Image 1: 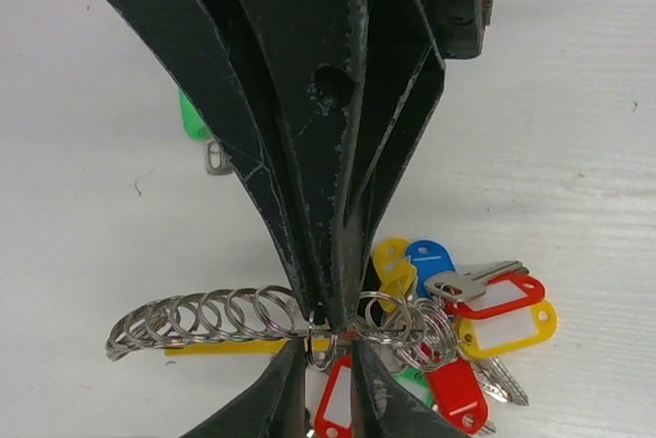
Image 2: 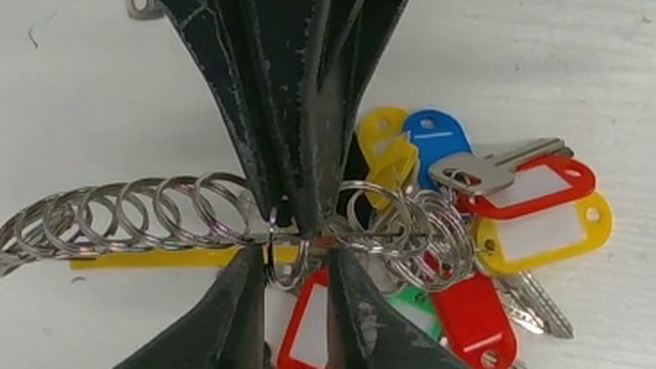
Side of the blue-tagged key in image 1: right.
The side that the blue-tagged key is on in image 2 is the right.
